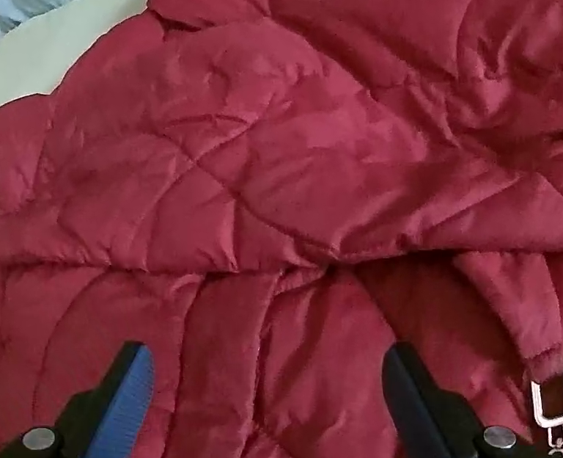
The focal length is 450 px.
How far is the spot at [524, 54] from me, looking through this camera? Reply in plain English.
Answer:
The distance between the lens and the spot at [524, 54] is 0.174 metres.
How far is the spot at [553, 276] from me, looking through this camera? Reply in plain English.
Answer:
The distance between the lens and the spot at [553, 276] is 0.145 metres.
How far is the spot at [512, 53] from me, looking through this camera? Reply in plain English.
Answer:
The distance between the lens and the spot at [512, 53] is 0.178 metres.
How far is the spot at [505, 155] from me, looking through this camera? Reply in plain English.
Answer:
The distance between the lens and the spot at [505, 155] is 0.179 metres.
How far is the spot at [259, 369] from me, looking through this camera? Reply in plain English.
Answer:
The distance between the lens and the spot at [259, 369] is 0.171 metres.
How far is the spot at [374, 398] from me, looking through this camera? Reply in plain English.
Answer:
The distance between the lens and the spot at [374, 398] is 0.149 metres.
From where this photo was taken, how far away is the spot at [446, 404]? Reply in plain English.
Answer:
The spot at [446, 404] has a depth from the camera of 0.083 metres.
